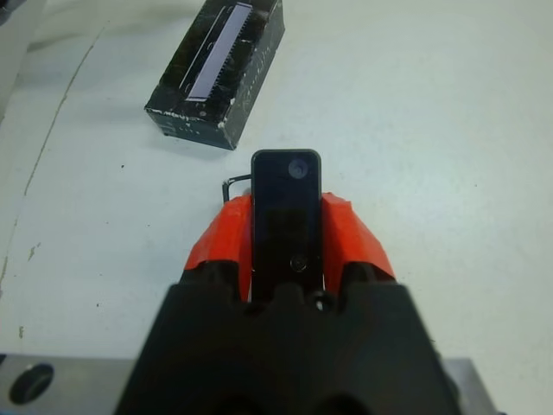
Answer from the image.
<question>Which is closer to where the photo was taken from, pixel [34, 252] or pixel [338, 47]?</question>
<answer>pixel [34, 252]</answer>
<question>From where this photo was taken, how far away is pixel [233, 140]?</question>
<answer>6 inches</answer>
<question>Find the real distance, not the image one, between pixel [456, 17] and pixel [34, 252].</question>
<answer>13 inches</answer>
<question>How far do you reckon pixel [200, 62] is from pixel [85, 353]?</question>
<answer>7 inches</answer>
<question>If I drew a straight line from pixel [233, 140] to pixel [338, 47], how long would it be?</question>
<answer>4 inches</answer>
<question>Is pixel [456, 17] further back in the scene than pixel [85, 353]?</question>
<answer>yes</answer>
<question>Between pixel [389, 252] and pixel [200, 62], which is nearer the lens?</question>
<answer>pixel [389, 252]</answer>
